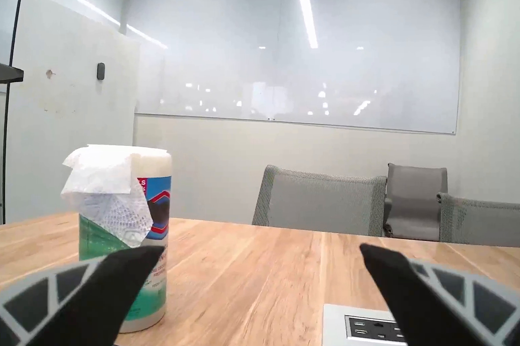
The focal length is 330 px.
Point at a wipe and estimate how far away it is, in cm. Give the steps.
Position in the image: (101, 189)
Edges: (71, 206), (142, 188)
Size in the image = √((142 - 71)² + (206 - 188)²) = 73 px
Physical size ≈ 7.7 cm
Distance from the camera = focal length · physical size / size in the image = 330 · 7.7 / 73 = 34.8 cm
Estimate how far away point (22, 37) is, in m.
1.691
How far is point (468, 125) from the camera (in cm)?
222.0
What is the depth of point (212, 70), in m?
2.858
